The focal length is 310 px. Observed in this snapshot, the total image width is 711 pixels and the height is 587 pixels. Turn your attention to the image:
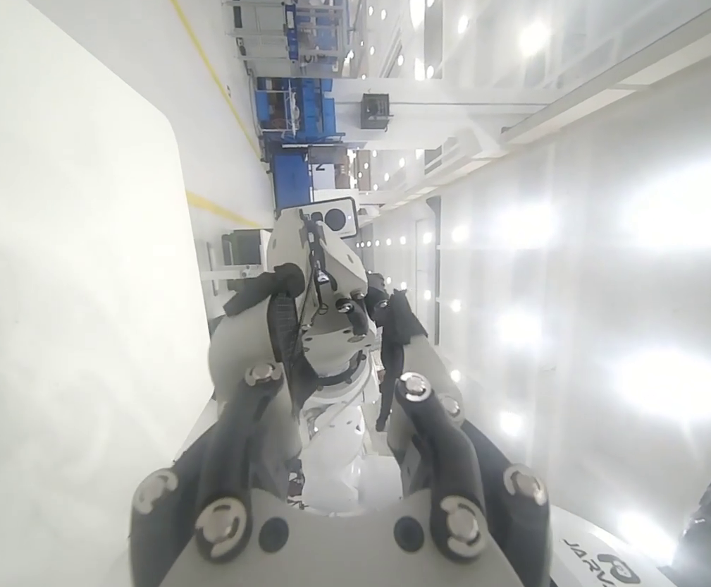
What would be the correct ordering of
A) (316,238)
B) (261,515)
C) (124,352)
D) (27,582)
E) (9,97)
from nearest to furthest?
(261,515) → (316,238) → (27,582) → (9,97) → (124,352)

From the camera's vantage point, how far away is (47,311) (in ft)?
0.991

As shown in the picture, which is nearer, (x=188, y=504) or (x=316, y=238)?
(x=188, y=504)

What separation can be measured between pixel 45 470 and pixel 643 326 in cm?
482.5

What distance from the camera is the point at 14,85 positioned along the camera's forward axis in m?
0.299

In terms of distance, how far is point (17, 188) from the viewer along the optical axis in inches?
11.36

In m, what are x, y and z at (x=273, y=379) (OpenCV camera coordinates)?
(-0.025, 0.026, 0.092)

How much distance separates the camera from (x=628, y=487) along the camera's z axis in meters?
3.636

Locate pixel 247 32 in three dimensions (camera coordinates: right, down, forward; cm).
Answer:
(-148.8, -356.3, 451.2)

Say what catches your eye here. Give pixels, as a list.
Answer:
- zip tie (313, 250)

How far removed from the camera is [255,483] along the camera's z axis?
7.1 centimetres

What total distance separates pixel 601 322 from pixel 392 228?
456.9cm

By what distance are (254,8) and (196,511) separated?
594.0 centimetres

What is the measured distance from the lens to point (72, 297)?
33.7 cm

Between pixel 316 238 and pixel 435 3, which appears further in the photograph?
pixel 435 3

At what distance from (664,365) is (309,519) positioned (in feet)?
15.675

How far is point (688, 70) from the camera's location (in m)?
3.322

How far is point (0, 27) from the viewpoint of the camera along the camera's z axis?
0.960 feet
